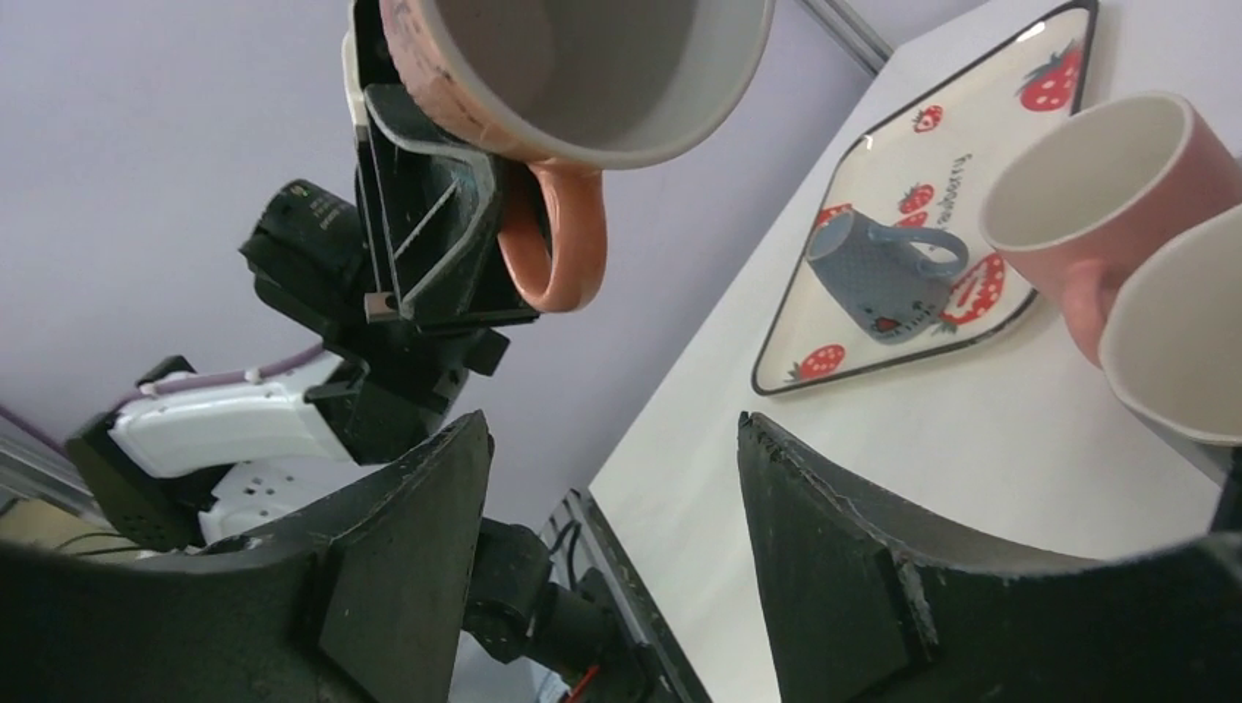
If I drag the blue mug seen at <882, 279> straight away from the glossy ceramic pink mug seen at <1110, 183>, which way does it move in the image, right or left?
left
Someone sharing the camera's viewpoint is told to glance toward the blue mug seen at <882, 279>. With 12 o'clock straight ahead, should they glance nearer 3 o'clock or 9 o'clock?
3 o'clock
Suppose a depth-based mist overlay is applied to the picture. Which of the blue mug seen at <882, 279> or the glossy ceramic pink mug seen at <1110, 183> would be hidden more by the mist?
the blue mug
